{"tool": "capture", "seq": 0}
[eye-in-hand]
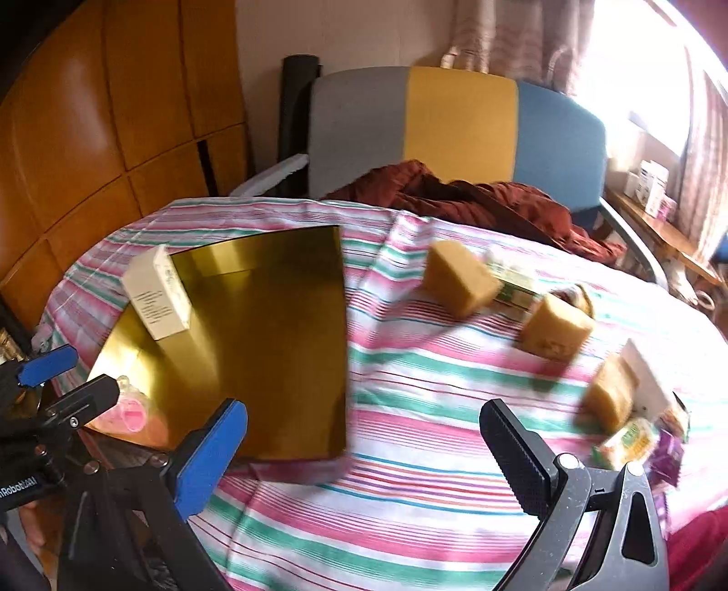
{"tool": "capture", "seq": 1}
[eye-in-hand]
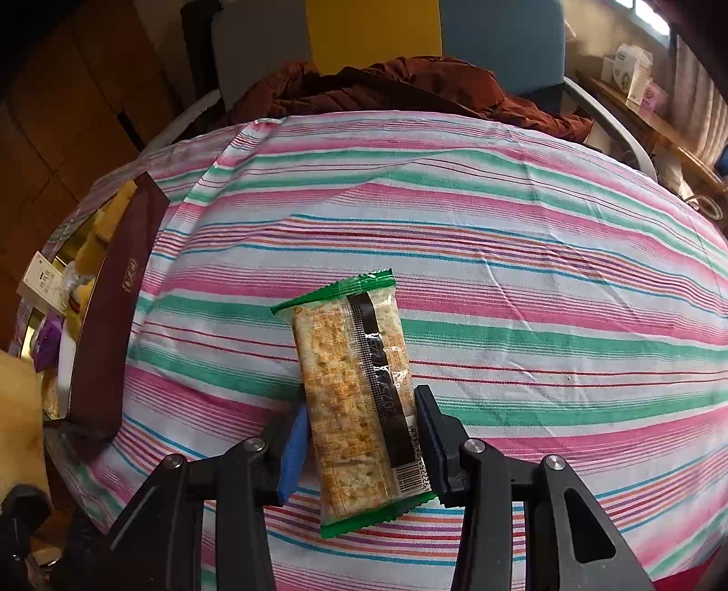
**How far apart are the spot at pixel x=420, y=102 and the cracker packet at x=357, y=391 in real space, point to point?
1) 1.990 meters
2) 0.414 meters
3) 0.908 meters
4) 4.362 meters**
2

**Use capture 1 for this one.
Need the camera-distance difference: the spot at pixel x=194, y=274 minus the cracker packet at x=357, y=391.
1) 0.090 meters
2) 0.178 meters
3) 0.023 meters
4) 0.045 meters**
1

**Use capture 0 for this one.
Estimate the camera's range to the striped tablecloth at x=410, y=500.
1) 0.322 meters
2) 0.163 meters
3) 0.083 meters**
2

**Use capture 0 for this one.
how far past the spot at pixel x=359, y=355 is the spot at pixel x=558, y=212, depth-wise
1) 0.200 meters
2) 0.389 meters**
1

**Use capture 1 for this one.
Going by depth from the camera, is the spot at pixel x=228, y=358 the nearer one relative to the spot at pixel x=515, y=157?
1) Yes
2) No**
1

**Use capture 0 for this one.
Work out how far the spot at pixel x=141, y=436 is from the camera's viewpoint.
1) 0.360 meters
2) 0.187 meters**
2

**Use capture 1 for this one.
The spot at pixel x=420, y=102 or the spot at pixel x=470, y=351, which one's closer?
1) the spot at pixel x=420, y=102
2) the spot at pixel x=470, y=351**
2

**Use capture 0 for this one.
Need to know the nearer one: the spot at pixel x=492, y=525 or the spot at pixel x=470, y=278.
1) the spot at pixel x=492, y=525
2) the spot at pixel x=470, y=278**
1

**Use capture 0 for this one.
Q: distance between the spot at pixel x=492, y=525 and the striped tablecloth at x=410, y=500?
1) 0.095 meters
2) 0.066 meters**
2

